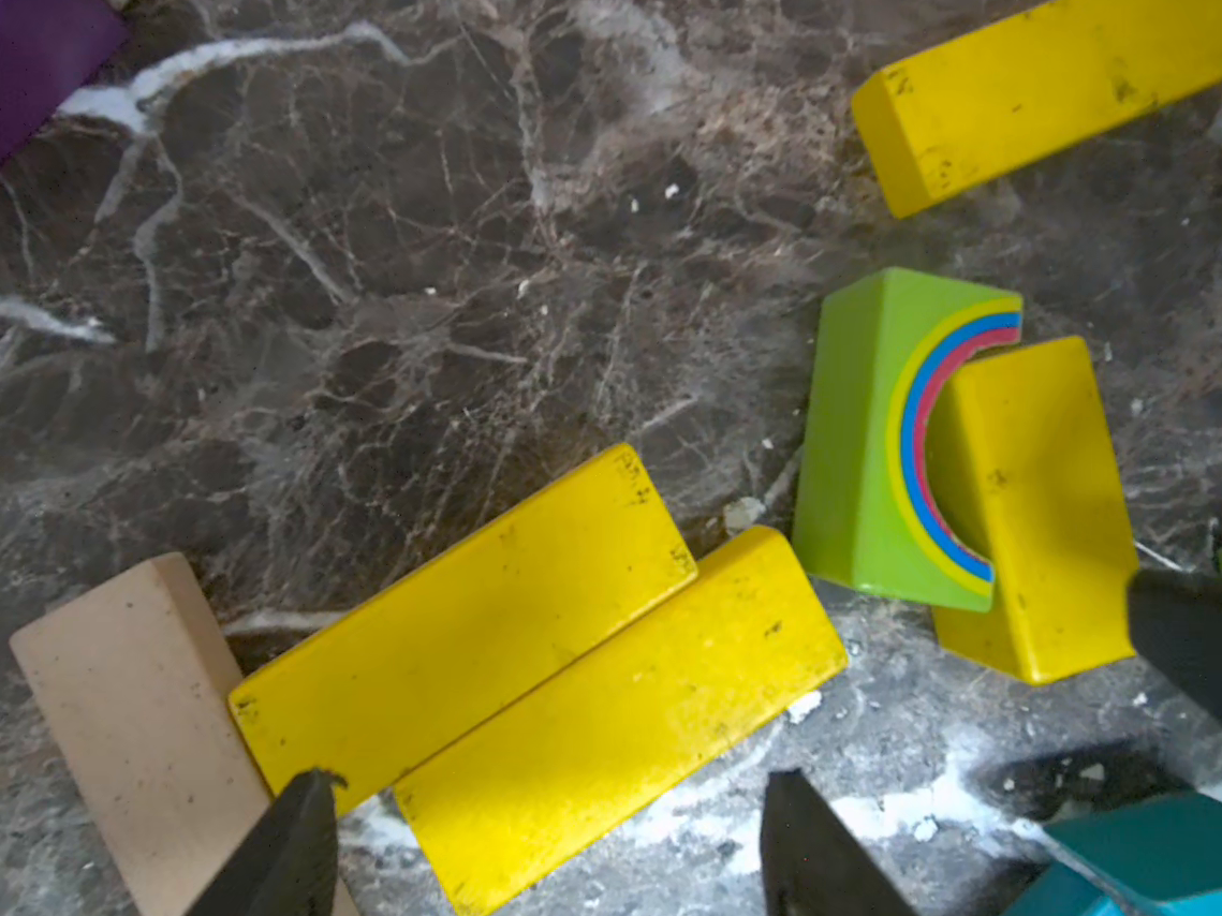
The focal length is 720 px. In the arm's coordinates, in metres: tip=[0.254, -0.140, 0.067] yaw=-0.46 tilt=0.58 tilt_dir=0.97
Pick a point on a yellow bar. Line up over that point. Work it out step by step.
Yellow bar: at (650, 708)
Going straight down, the gripper lands at: (524, 705)
Gap right in the image ~ 0.025 m
Gap up in the image ~ -0.001 m
Image right, in the arm's axes = (cos(yaw), sin(yaw)) = (cos(-0.46), sin(-0.46)) = (0.896, -0.444)
Image up, in the arm's axes = (-sin(yaw), cos(yaw)) = (0.444, 0.896)
Move = gap right * image right + gap up * image up = 0.025 * (0.896, -0.444) + (-0.001) * (0.444, 0.896) = (0.022, -0.012) m
Goal = tip + move = (0.254, -0.140) + (0.022, -0.012) = (0.276, -0.152) m
Length of the move = sqrt(0.022**2 + (-0.012)**2) = 0.025 m
Lined up before the move (within 0.02 m)? 0.025 >= 0.02, so no
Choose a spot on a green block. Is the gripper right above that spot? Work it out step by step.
Green block: at (908, 323)
Going straight down, the gripper lands at: (524, 705)
Gap right in the image ~ 0.072 m
Gap up in the image ~ 0.068 m
Image right, in the arm's axes = (cos(yaw), sin(yaw)) = (cos(-0.46), sin(-0.46)) = (0.896, -0.444)
Image up, in the arm's axes = (-sin(yaw), cos(yaw)) = (0.444, 0.896)
Move = gap right * image right + gap up * image up = 0.072 * (0.896, -0.444) + 0.068 * (0.444, 0.896) = (0.095, 0.029) m
Goal = tip + move = (0.254, -0.140) + (0.095, 0.029) = (0.349, -0.111) m
Length of the move = sqrt(0.095**2 + 0.029**2) = 0.099 m
Lined up (within 0.02 m)? 0.099 >= 0.02, so no
